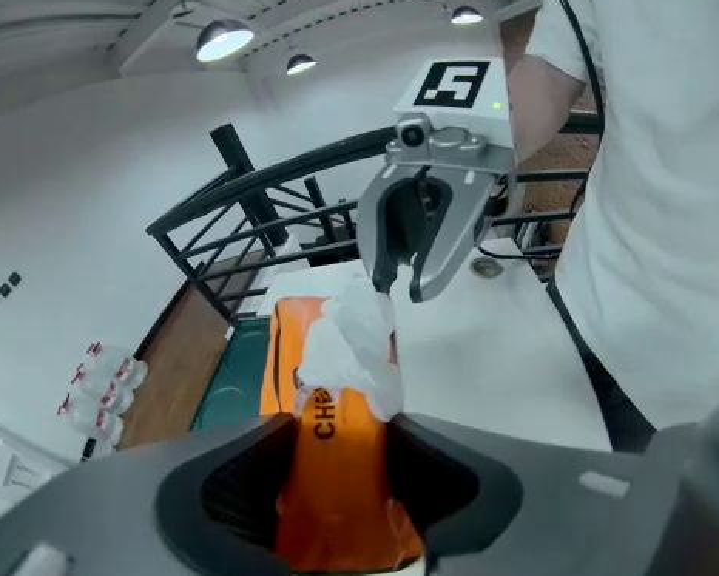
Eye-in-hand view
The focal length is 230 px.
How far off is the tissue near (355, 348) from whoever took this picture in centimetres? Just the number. 10.0
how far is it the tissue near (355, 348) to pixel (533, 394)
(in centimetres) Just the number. 31.6
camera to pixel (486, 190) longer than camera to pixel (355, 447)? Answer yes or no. Yes
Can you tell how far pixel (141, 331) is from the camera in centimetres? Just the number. 159.1
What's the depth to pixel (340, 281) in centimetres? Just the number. 53.0
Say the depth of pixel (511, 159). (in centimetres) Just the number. 13.9
